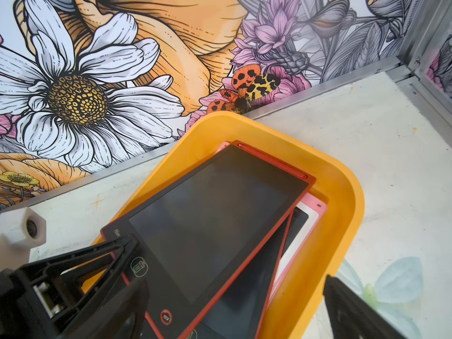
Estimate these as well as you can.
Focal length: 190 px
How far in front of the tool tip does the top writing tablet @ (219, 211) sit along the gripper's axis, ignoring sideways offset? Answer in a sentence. Only counting the approach direction, the top writing tablet @ (219, 211) is forward of the fingertip plane by 11.9 cm.
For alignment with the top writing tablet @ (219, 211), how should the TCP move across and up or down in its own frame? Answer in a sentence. The sideways and vertical offset from the gripper's axis to the top writing tablet @ (219, 211) is 2.2 cm left and 4.4 cm down.
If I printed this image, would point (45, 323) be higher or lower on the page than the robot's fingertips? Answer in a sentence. In the image, point (45, 323) appears lower than the robot's fingertips.
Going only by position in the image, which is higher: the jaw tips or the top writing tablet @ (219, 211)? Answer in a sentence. In the image, the top writing tablet @ (219, 211) appears higher than the jaw tips.
